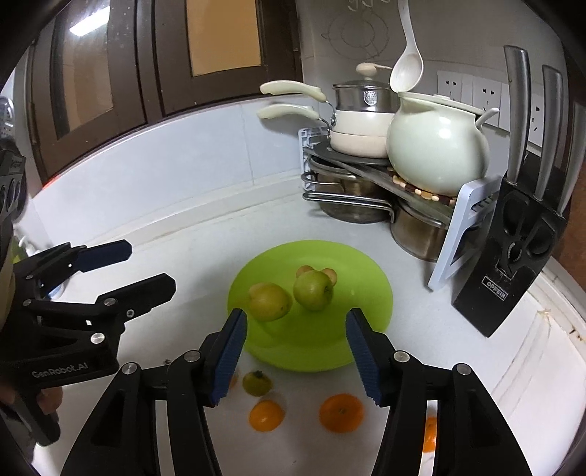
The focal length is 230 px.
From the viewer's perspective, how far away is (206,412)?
0.185m

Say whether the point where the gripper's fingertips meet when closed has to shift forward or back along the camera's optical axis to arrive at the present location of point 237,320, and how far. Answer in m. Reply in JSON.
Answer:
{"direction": "back", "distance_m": 0.028}

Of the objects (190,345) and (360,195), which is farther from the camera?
(360,195)

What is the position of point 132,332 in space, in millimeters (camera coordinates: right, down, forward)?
(-254, 125, 264)

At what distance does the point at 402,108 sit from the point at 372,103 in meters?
0.113

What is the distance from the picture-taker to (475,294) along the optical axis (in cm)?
22.3

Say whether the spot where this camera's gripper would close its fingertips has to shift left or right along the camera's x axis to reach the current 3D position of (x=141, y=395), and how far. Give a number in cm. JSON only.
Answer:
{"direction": "left", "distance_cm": 5.3}

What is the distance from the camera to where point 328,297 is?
0.268 meters

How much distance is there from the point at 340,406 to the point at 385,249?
0.279 meters

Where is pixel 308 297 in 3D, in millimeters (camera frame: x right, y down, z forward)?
(14, 54, 263)

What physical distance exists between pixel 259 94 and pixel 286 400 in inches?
23.60

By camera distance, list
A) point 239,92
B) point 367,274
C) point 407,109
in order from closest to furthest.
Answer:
point 407,109, point 367,274, point 239,92

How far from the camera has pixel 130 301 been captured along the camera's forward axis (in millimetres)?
91

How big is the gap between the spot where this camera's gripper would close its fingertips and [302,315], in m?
0.157

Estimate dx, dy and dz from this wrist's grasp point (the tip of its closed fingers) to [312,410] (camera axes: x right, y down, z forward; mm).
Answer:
(15, 125, 59)

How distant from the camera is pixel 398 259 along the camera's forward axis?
352 mm

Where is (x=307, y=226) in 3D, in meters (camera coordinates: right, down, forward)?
(0.021, -0.049, 0.445)

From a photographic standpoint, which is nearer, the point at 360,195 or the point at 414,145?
the point at 414,145

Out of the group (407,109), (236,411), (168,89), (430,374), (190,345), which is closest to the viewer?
(430,374)

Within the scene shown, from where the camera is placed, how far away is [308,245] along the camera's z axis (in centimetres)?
36.8

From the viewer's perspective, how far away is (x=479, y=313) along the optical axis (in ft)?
0.715

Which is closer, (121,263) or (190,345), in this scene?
(190,345)

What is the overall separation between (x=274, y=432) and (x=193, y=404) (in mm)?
181

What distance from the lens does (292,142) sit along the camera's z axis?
0.495 meters

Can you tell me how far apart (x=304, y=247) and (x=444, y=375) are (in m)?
0.315

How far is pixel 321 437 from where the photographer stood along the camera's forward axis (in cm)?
16.4

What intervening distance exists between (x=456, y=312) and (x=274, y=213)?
40.8 centimetres
